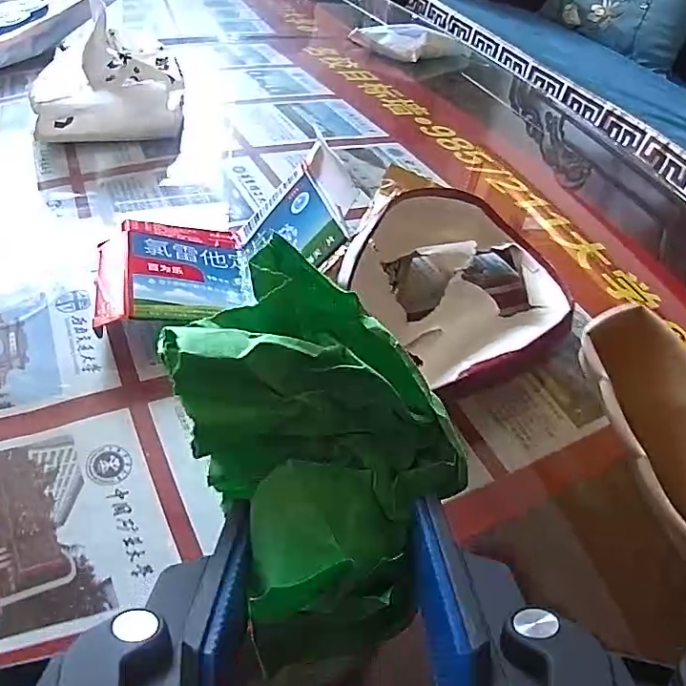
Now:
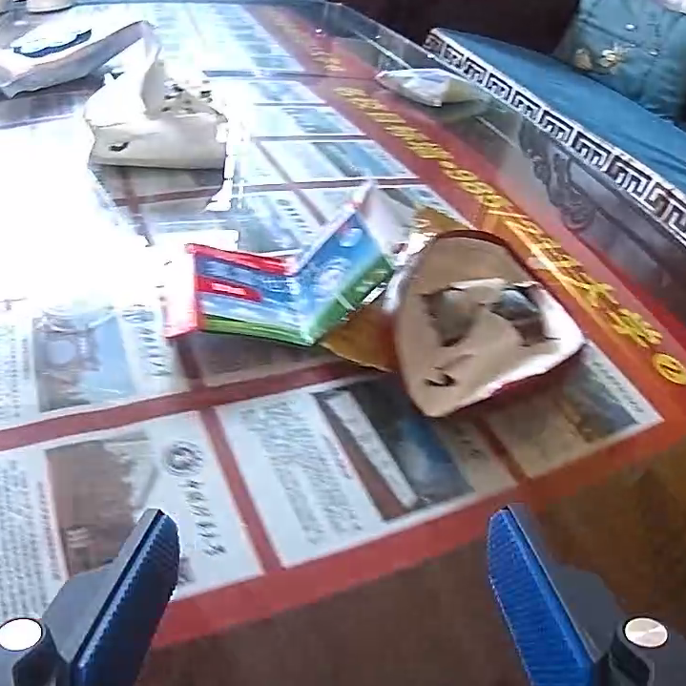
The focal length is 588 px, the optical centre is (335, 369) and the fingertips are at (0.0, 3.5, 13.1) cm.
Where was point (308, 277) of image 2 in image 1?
[255, 249]
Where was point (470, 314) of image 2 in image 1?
[441, 283]
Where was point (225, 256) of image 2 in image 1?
[164, 231]
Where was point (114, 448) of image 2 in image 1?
[36, 456]
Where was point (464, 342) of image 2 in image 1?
[432, 315]
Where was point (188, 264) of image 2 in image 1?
[122, 244]
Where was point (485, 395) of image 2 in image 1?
[457, 376]
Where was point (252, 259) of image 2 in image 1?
[196, 234]
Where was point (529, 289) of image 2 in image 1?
[507, 251]
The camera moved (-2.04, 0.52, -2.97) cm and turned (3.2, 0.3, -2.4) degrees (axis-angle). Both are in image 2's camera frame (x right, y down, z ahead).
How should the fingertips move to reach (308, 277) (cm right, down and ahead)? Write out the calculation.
Match in image 1: (255, 249)
Lens distortion: small
Without the rotation = (255, 249) rotated by (-3.2, -0.3, 2.4) degrees = (257, 280)
Parallax in x = 257 - 308 = -51 px
Pixels from centre = 257 - 335 = -78 px
Depth = (focal length * move right - pixels from centre * move ahead) / parallax = (588 * (-2.04) - (-78) * (-2.97)) / (-51) = (-1199.52 - 231.66) / (-51) = -1431.18 / (-51) = 28.1 cm
Right of the camera = (x - centre x) * depth / focal length = (308 - 335) * 28.1 / 588 = -1.3 cm
Down from the camera = (y - centre y) * depth / focal length = (277 - 369) * 28.1 / 588 = -4.4 cm
From the fingertips = (right, down, depth) - fingertips = (-1.3, -4.4, 28.1) - (0.0, 3.5, 13.1) = (-1.3, -7.9, 15.0) cm
Between the fingers? no
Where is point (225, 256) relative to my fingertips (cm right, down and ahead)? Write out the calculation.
Match in image 1: (164, 231)
Lens distortion: too large to triangulate
Depth: about 27.6 cm
Right of the camera: about -5.3 cm
Down from the camera: about -5.5 cm
From the fingertips = (right, down, depth) - fingertips = (-5.3, -5.5, 27.6) - (0.0, 3.5, 13.1) = (-5.3, -9.0, 14.5) cm
Between the fingers? no
